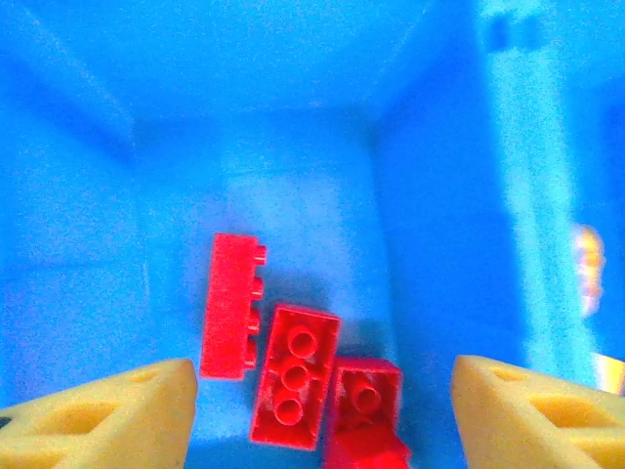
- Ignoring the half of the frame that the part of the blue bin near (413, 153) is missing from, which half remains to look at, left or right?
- Right
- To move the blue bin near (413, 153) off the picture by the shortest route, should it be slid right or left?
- Right
